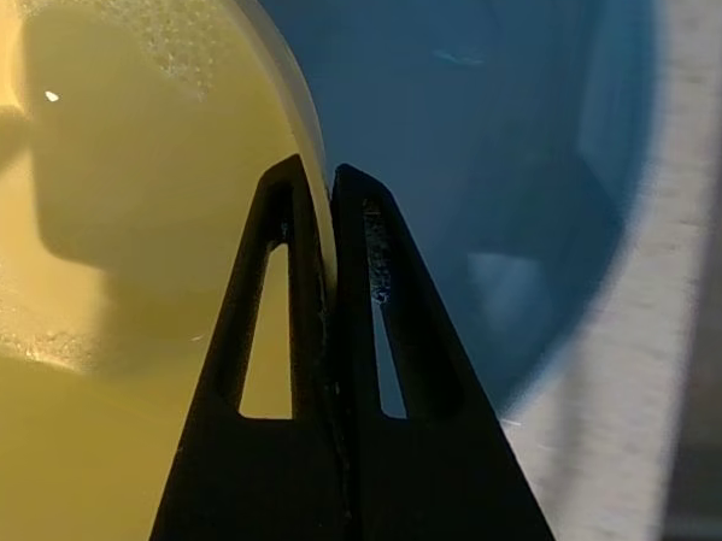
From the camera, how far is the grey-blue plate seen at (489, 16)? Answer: That's 18.3 cm.
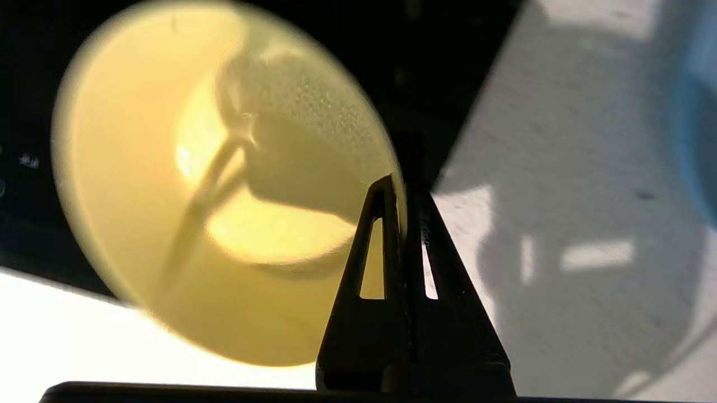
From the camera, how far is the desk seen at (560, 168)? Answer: That's 17.9 cm.
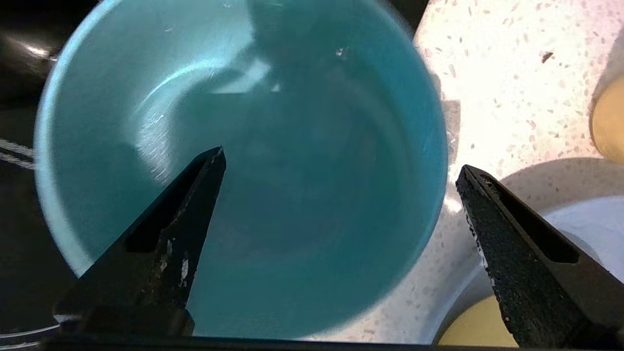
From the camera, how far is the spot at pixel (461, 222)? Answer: That's 16.5 cm.
